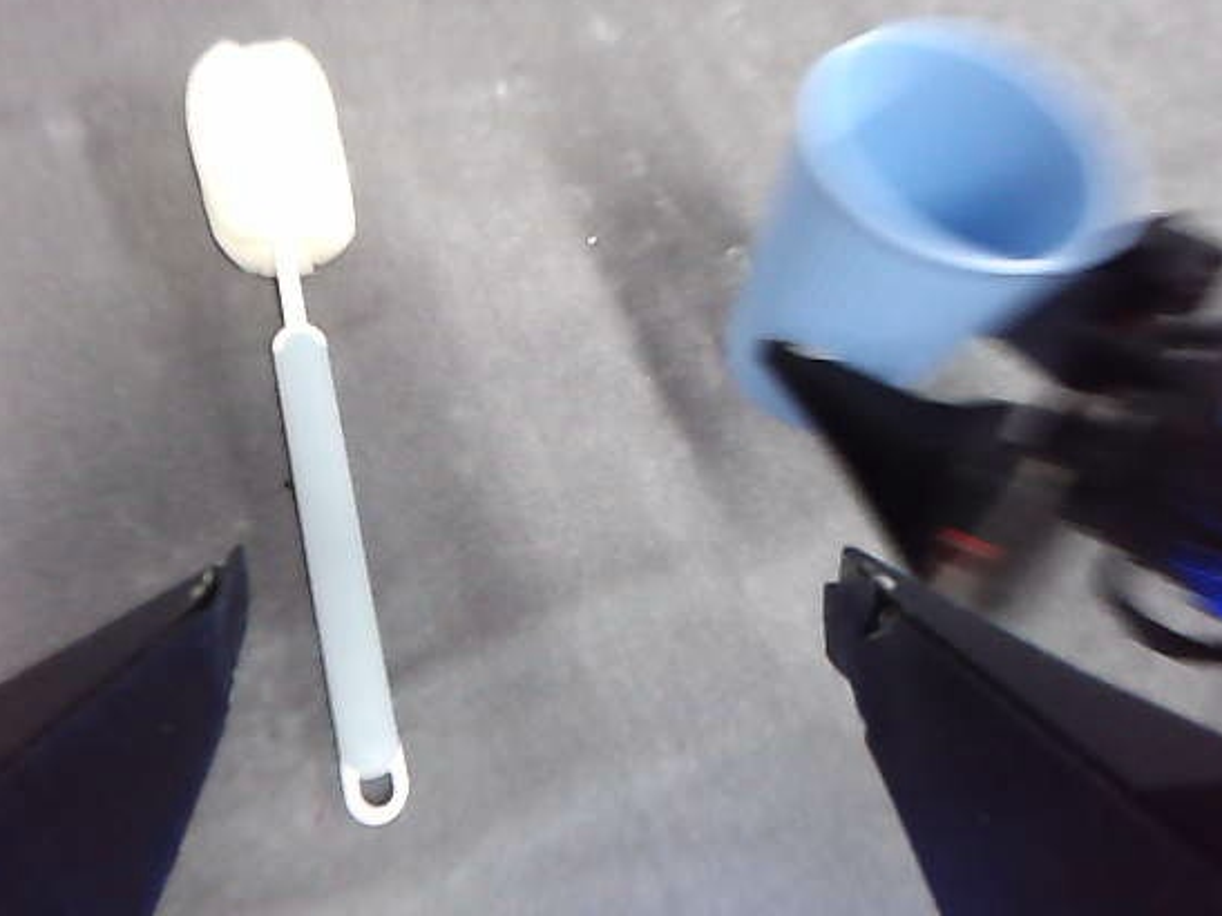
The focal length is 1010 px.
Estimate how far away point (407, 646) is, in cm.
34.3
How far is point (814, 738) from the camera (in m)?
0.368
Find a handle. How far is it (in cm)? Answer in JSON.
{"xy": [358, 691], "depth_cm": 31.9}
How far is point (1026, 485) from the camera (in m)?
0.274
